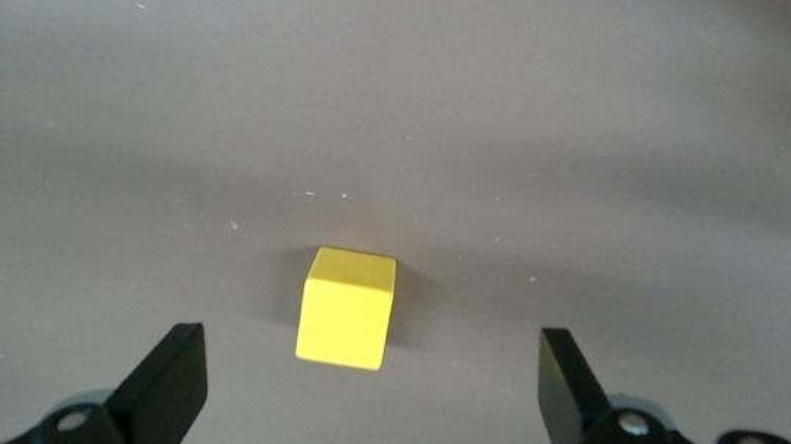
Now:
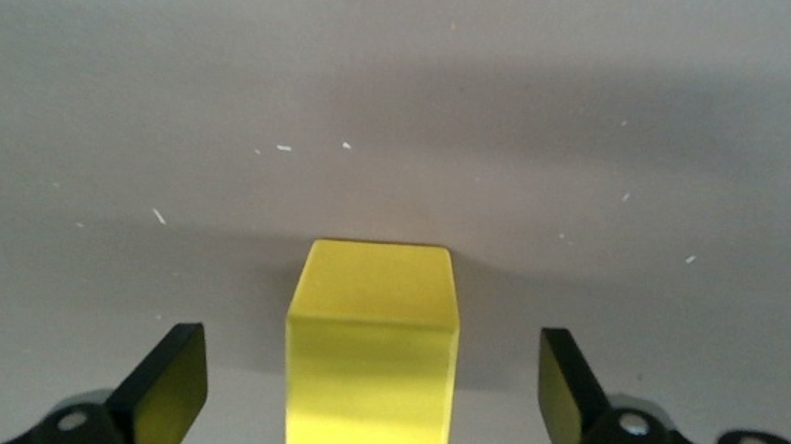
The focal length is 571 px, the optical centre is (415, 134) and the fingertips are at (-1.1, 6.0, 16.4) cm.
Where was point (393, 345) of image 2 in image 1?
[360, 302]
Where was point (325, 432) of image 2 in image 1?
[319, 346]
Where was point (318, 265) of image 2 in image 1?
[322, 259]
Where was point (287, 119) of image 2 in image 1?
[313, 178]
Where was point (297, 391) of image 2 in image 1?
[306, 322]
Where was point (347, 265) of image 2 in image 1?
[338, 261]
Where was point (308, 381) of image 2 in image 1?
[313, 317]
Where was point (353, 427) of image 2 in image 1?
[335, 343]
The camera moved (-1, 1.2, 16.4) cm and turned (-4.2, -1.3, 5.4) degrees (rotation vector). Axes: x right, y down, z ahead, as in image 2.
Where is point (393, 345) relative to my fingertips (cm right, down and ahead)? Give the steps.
Same point in image 1: (360, 302)
Lens distortion: small
With the camera's turn undone = (360, 302) rotated by (4.2, 1.3, -5.4) degrees = (388, 261)
Shift in y = 261 - 345 = -84 px
Pixels from centre = 261 - 134 = 127 px
Depth = (focal length * move down - pixels from centre * move ahead) / shift = (571 * 1.2 - 127 * 16.4) / (-84) = (685.2 - 2082.8) / (-84) = -1397.6 / (-84) = 16.6 cm
Right of the camera = (x - centre x) * depth / focal length = (393 - 415) * 16.6 / 571 = -0.6 cm
Down from the camera = (y - centre y) * depth / focal length = (345 - 134) * 16.6 / 571 = 6.1 cm
From the fingertips = (right, down, depth) - fingertips = (-0.6, 6.1, 16.6) - (-1.1, 6.0, 16.4) = (0.5, 0.1, 0.2) cm
Is that point where the fingertips would close? yes
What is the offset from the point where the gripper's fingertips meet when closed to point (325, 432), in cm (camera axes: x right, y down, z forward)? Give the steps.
Same point in image 1: (319, 346)
Lens distortion: small
With the camera's turn undone = (319, 346) rotated by (4.2, 1.3, -5.4) degrees = (352, 306)
Shift in y = 306 - 432 = -126 px
Pixels from centre = 306 - 134 = 172 px
Depth = (focal length * move down - pixels from centre * move ahead) / shift = (571 * 1.2 - 172 * 16.4) / (-126) = (685.2 - 2820.8) / (-126) = -2135.6 / (-126) = 16.9 cm
Right of the camera = (x - centre x) * depth / focal length = (325 - 415) * 16.9 / 571 = -2.7 cm
Down from the camera = (y - centre y) * depth / focal length = (432 - 134) * 16.9 / 571 = 8.8 cm
From the fingertips = (right, down, depth) - fingertips = (-2.7, 8.8, 16.9) - (-1.1, 6.0, 16.4) = (-1.6, 2.8, 0.5) cm
Is that point where the fingertips would close? no
